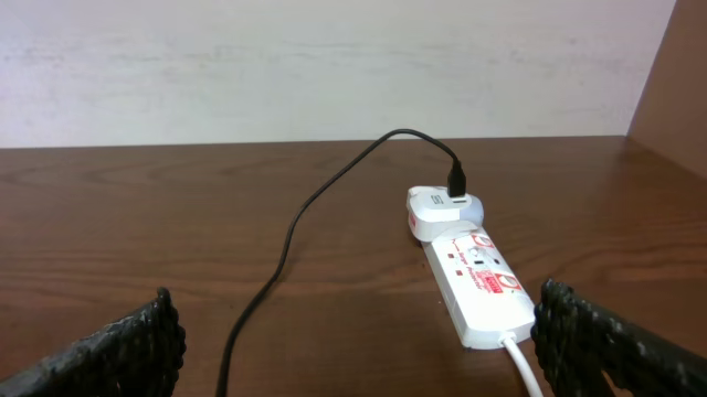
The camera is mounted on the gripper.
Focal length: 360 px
Find which of pixel (440, 334) and pixel (458, 217) lies farther from the camera. Tell me briefly.

Between pixel (440, 334) and pixel (458, 217), the object deeper in the scene is pixel (458, 217).

How much distance lies between pixel (399, 263) and pixel (436, 240), point to point? (in millimetres) Tell me briefly.

Measured in 3D, the distance from pixel (399, 263) to pixel (436, 240) is 44 mm.

What's the depth to pixel (436, 240)? (in millimetres) Tell me briefly.

The z-distance from the camera to pixel (436, 240) is 336 mm.

I want to know how far pixel (499, 206) is from the camera. (in millimetres) Tell me briefly.

From the viewpoint of this photo, pixel (499, 206) is 438 mm away.

